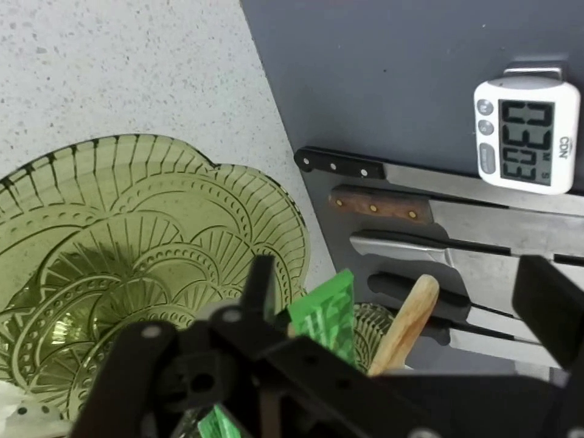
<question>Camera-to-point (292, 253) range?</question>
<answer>It's roughly 362 mm from the lens.</answer>
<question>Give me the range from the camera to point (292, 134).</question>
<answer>Looks like 482 mm.</answer>
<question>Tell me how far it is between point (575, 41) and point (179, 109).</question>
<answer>That's roughly 296 mm.</answer>
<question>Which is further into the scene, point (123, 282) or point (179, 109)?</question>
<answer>Point (179, 109), it's more distant.</answer>
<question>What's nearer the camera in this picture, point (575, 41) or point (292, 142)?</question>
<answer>Point (575, 41) is nearer the lens.</answer>
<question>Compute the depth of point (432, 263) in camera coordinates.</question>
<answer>452 mm from the camera.</answer>
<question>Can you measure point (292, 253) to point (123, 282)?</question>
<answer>It's about 140 mm.</answer>
